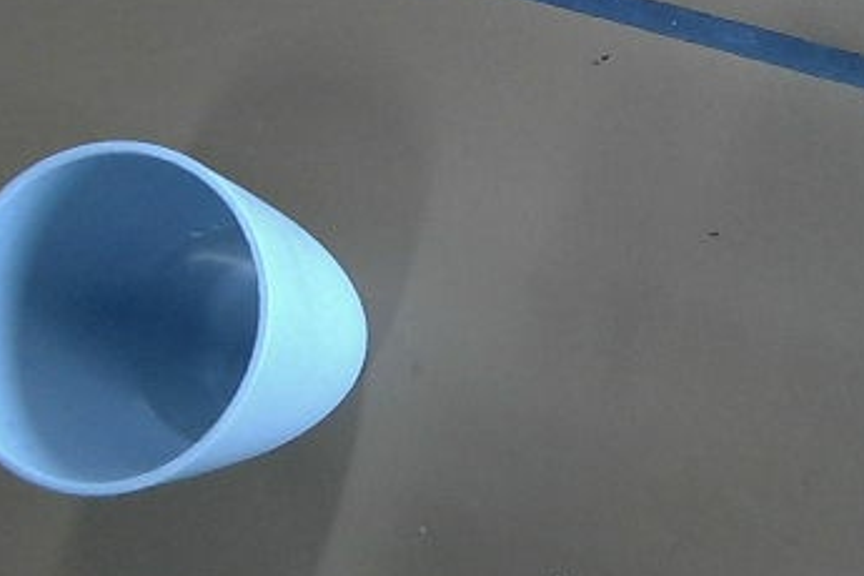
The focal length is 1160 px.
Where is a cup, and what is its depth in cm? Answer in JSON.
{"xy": [146, 326], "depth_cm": 33.0}
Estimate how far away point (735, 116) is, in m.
0.349
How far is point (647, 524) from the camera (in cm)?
33.6
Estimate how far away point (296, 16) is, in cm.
37.3
